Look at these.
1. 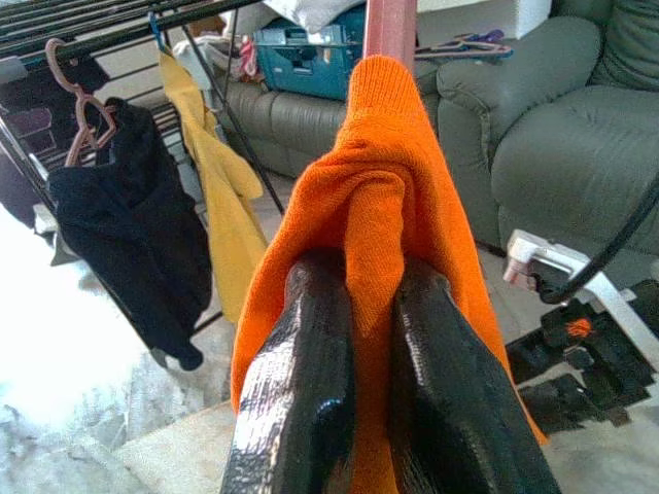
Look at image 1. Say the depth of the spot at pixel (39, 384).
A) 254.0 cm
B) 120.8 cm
B) 120.8 cm
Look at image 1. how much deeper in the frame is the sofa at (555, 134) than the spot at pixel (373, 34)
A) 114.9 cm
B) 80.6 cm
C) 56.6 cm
B) 80.6 cm
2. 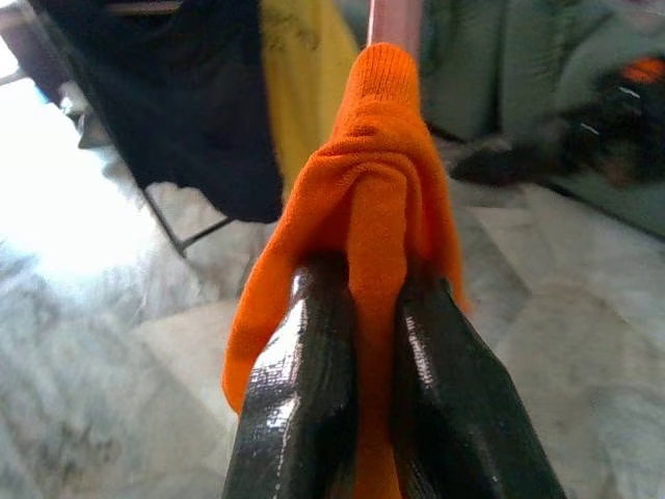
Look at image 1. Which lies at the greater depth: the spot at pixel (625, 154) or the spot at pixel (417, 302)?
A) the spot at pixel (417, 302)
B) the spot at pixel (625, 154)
B) the spot at pixel (625, 154)
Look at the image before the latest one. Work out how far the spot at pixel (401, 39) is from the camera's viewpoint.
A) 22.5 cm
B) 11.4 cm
B) 11.4 cm
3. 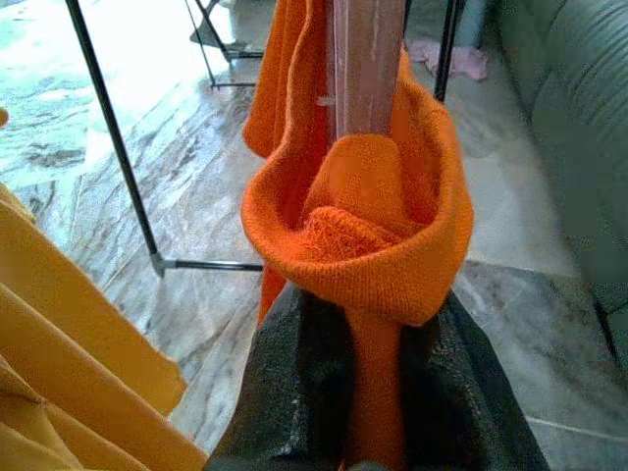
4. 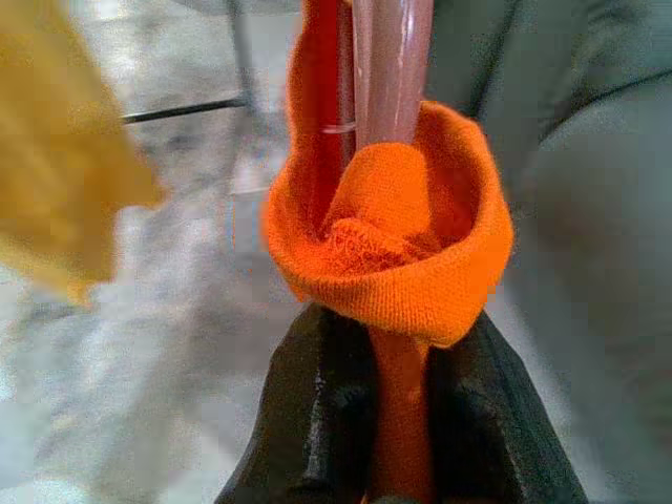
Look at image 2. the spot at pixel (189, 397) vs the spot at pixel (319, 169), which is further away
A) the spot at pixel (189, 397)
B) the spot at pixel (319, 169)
A) the spot at pixel (189, 397)
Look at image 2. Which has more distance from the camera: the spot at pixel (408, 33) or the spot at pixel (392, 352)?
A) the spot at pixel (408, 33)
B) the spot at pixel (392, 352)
A) the spot at pixel (408, 33)
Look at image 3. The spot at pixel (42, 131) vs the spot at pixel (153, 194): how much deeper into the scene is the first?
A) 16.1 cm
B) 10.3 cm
A) 16.1 cm
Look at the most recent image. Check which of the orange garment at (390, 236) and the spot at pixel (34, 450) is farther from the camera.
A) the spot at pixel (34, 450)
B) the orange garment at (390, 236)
A) the spot at pixel (34, 450)
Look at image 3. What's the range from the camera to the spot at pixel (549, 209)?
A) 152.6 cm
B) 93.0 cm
B) 93.0 cm
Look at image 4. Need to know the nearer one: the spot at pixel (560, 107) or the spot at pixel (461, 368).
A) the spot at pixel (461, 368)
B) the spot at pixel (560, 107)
A) the spot at pixel (461, 368)
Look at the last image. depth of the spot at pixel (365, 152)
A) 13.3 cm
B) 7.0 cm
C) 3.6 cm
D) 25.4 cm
B) 7.0 cm
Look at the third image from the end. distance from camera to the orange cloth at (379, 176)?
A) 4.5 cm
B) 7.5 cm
B) 7.5 cm
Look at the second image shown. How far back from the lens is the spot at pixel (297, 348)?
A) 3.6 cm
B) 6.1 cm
B) 6.1 cm
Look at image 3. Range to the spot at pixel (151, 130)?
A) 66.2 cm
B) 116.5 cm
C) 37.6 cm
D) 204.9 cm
B) 116.5 cm
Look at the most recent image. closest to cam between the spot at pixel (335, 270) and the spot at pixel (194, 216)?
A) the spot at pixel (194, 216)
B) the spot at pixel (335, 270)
B) the spot at pixel (335, 270)
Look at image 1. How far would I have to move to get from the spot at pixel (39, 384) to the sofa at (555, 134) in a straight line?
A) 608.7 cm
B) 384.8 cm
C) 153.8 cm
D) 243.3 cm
C) 153.8 cm
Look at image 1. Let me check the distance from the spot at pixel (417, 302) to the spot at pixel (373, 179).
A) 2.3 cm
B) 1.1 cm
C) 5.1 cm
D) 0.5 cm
A) 2.3 cm
